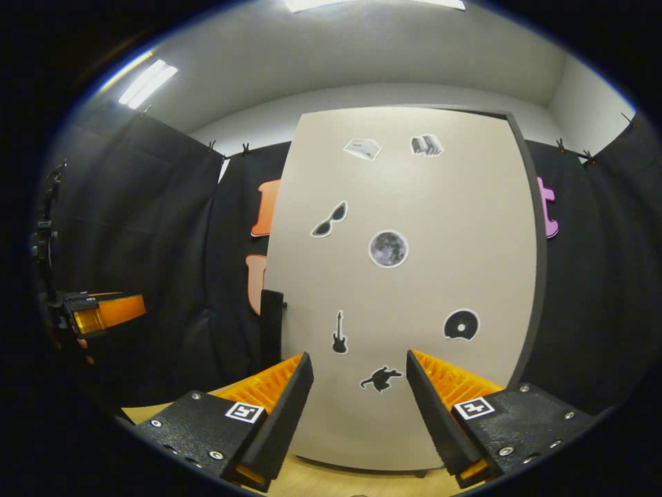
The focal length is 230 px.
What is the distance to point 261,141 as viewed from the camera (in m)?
1.502

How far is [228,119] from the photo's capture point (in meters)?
1.551

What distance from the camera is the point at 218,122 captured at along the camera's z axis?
1.572 m

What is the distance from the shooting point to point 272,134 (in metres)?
1.491

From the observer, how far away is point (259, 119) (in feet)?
4.949

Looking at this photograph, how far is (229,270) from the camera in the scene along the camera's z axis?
77.0cm

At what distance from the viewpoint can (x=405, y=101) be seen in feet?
4.401
